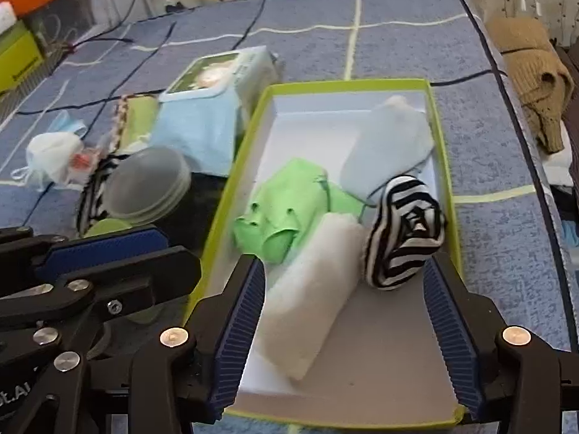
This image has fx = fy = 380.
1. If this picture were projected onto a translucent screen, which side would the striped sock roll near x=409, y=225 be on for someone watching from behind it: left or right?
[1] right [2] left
2
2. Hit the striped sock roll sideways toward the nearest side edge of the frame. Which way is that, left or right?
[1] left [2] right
2
